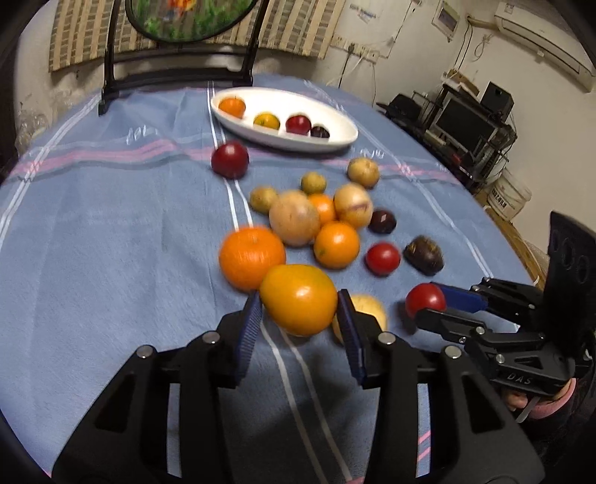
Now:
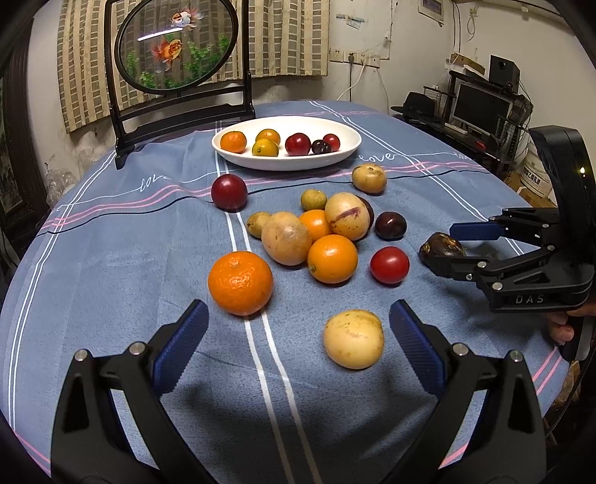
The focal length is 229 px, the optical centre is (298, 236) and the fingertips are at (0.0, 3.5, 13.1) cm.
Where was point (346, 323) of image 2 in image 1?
[363, 307]
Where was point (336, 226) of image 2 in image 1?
[345, 215]
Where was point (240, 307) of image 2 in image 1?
[253, 284]
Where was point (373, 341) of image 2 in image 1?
[383, 324]
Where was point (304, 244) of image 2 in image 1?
[316, 227]
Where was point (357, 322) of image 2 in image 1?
[369, 307]
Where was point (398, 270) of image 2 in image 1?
[391, 264]
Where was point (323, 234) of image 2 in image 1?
[330, 220]
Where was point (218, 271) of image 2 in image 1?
[236, 245]
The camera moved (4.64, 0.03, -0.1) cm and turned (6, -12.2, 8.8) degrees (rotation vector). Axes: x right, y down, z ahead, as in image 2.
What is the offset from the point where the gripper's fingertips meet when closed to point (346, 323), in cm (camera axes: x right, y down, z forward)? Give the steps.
In image 1: (363, 307)
Lens distortion: small
Corrected for the turn = (363, 307) rotated by (-6, 12.2, -8.8) degrees = (438, 326)
Disparity in x = 438 − 346 = 92 px
Pixels from centre = 438 − 298 = 140 px
Depth = (focal length × move right − pixels from centre × move ahead) / disparity = (229 × 4.64 − 140 × (-0.1)) / 92 = (1062.56 − (-14)) / 92 = 1076.56 / 92 = 11.7 cm
Right of the camera ≈ 2.6 cm
Down from the camera ≈ 4.7 cm
Offset = (right, down, depth) − fingertips = (2.6, 4.7, 11.7) − (0.0, 3.5, 13.1) = (2.6, 1.2, -1.4) cm
Between the fingers? maybe
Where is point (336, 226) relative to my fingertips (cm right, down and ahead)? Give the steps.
In image 1: (345, 215)
Lens distortion: small
Corrected for the turn = (345, 215) rotated by (-6, 12.2, -8.8) degrees = (396, 227)
Disparity in x = 396 − 336 = 60 px
Pixels from centre = 396 − 298 = 98 px
Depth = (focal length × move right − pixels from centre × move ahead) / disparity = (229 × 4.64 − 98 × (-0.1)) / 60 = (1062.56 − (-9.8)) / 60 = 1072.36 / 60 = 17.9 cm
Right of the camera = (x − centre x) × depth / focal length = (336 − 298) × 17.9 / 229 = 3.0 cm
Down from the camera = (y − centre y) × depth / focal length = (226 − 236) × 17.9 / 229 = -0.8 cm
Offset = (right, down, depth) − fingertips = (3.0, -0.8, 17.9) − (0.0, 3.5, 13.1) = (3.0, -4.3, 4.8) cm
Between the fingers? no
